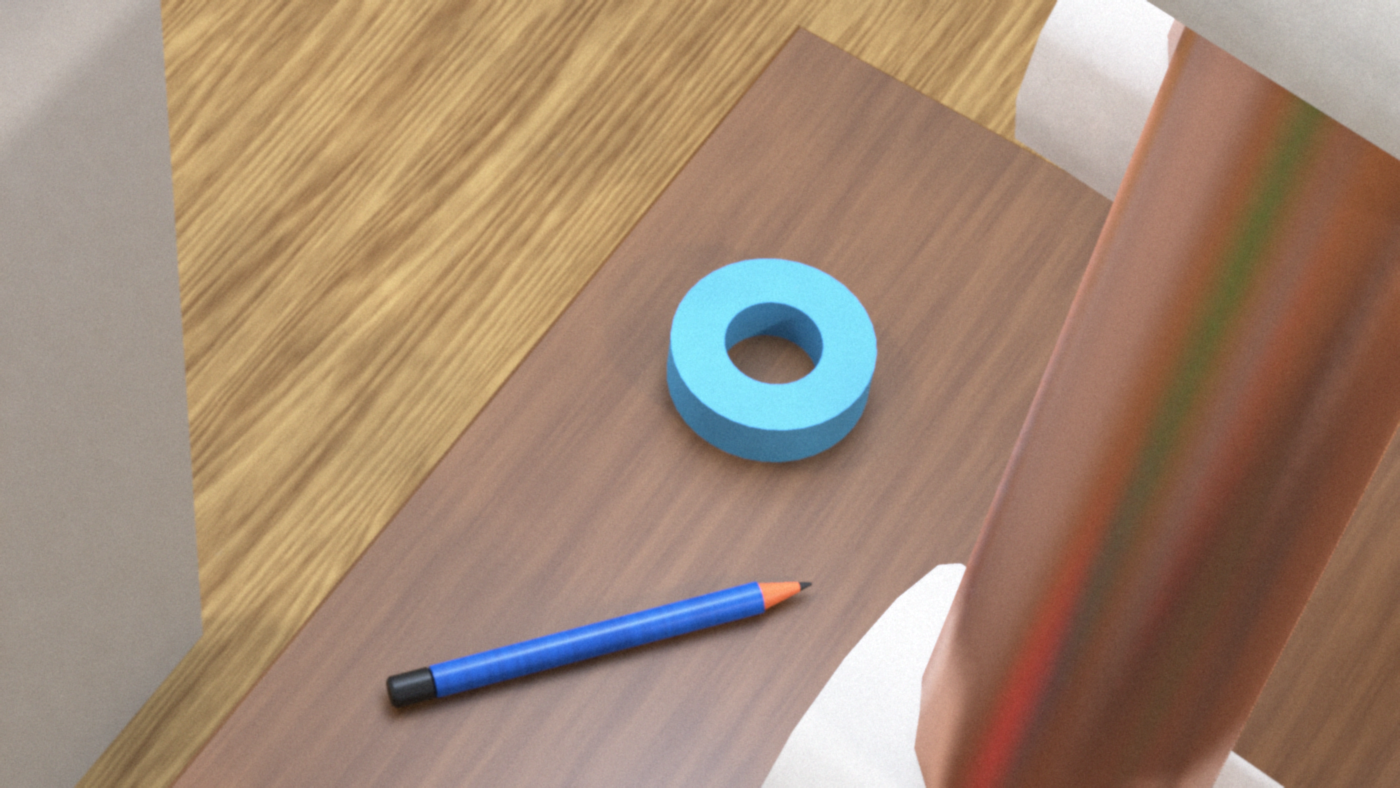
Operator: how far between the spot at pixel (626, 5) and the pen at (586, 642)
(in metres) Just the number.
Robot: 1.156
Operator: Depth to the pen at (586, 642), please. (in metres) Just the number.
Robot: 1.116
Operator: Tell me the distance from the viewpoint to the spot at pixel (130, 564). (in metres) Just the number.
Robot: 1.819
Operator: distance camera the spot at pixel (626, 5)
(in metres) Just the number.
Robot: 2.229
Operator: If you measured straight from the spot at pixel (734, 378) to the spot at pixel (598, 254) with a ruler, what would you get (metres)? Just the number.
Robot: 0.969
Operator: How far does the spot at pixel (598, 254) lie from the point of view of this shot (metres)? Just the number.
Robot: 2.125
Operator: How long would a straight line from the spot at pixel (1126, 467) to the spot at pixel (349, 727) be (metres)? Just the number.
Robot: 0.378
